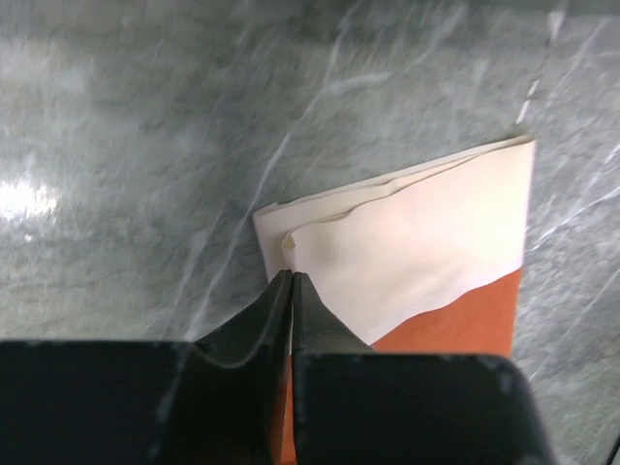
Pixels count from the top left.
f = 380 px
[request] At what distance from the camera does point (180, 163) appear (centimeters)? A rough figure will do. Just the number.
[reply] 13
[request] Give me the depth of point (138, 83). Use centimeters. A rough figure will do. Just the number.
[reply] 12
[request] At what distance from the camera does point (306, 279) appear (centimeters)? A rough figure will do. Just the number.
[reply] 13
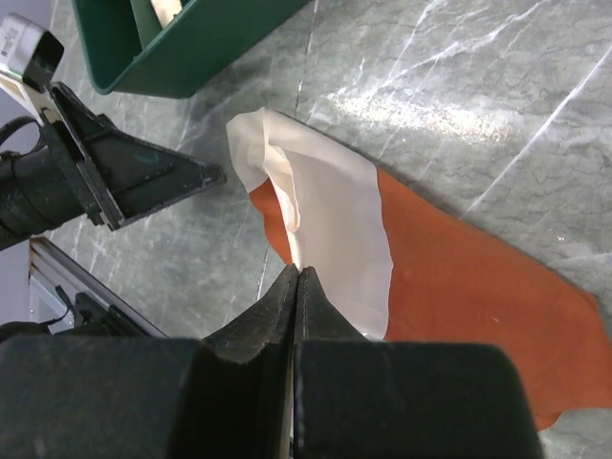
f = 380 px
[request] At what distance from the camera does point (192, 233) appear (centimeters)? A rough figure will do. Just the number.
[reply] 41
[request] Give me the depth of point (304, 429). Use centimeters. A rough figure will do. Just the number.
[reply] 3
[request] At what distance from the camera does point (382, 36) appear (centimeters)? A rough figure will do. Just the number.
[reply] 27
